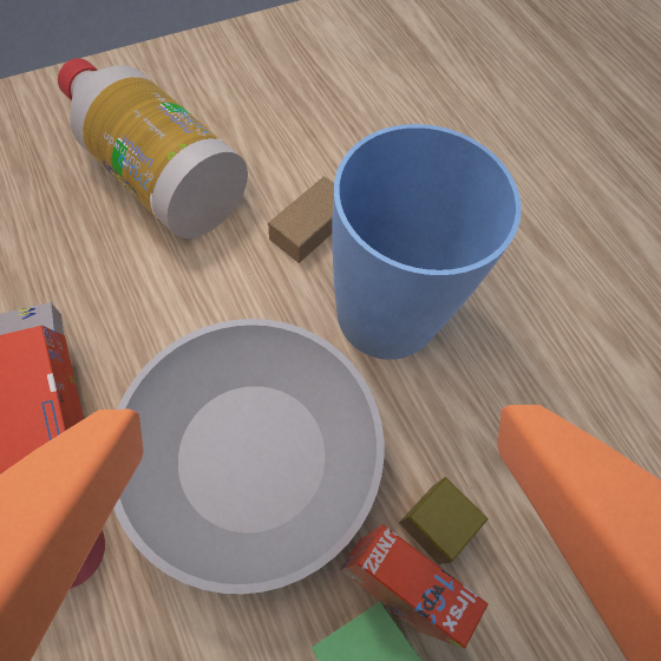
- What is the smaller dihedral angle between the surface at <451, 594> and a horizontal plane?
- 0°
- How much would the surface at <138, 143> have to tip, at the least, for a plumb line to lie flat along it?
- 59°
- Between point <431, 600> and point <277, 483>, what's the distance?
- 5 inches
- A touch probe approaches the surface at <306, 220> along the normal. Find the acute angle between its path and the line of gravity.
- 0°
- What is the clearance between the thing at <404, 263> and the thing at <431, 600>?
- 4 inches
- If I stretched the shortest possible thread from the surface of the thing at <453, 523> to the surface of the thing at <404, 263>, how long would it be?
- 3 inches
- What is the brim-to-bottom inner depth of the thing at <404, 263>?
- 5 inches
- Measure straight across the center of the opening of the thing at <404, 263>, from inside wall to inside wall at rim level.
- 3 inches
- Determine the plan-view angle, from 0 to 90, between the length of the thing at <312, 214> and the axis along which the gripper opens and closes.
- 47°
